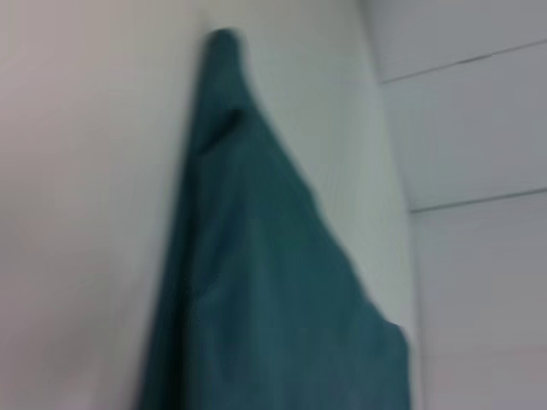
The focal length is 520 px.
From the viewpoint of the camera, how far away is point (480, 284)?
1067mm

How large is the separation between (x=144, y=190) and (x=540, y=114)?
101.3cm

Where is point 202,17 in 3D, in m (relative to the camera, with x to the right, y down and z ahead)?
(-0.035, -0.102, 0.280)

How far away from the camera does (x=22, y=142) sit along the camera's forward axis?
0.152 metres

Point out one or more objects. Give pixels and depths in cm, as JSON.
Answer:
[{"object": "blue shirt", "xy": [273, 299], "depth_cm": 30.0}]

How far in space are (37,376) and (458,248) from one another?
43.87 inches

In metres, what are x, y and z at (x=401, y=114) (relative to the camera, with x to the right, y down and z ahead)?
(0.270, -0.190, 1.058)

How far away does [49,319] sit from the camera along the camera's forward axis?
0.497 ft

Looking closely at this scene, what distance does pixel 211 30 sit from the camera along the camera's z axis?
289 mm

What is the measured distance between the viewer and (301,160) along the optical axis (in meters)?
0.415

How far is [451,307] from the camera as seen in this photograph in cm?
106.3

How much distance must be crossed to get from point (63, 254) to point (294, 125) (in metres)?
0.277

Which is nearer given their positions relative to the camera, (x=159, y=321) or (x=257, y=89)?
(x=159, y=321)

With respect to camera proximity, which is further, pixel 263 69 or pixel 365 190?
pixel 365 190

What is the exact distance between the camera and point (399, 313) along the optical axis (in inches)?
31.35

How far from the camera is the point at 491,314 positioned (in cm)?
101.4

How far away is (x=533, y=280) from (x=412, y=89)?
441 mm

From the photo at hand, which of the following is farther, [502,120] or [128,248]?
[502,120]
